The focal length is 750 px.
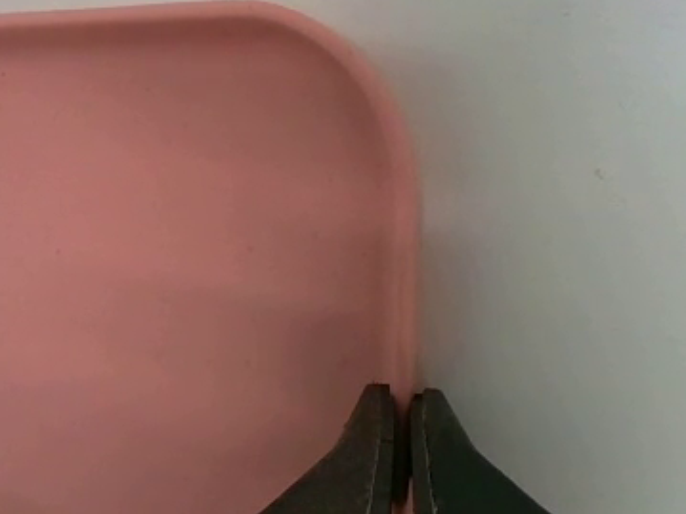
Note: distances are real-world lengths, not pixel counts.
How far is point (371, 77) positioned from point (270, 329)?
5.5 centimetres

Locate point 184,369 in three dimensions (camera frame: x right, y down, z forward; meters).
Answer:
(-0.034, 0.025, 0.167)

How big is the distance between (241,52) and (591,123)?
0.071 m

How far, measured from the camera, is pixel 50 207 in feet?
0.576

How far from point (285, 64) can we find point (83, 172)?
0.053 m

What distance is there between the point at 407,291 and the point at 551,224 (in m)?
0.031

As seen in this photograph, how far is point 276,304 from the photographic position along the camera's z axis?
15.8cm

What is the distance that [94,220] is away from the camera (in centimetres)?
17.2

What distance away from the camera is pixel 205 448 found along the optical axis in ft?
0.548

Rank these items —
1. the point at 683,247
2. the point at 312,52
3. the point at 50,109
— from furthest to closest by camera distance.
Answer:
the point at 50,109
the point at 312,52
the point at 683,247

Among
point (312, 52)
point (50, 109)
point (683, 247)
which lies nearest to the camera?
point (683, 247)

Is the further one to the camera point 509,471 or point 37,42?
point 37,42

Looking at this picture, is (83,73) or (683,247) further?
(83,73)

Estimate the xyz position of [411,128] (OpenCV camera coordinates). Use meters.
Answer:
(0.013, -0.025, 0.146)

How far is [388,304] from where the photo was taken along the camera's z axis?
0.149 metres

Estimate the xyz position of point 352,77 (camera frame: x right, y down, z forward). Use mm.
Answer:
(2, -35, 148)

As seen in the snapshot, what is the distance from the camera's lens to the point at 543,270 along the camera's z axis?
0.456ft

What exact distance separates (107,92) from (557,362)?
11.0cm

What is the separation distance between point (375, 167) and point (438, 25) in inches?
1.14

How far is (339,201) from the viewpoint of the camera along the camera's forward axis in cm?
15.1

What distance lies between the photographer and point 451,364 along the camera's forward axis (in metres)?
0.149

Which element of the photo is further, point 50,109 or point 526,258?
point 50,109

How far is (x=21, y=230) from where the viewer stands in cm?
17.9
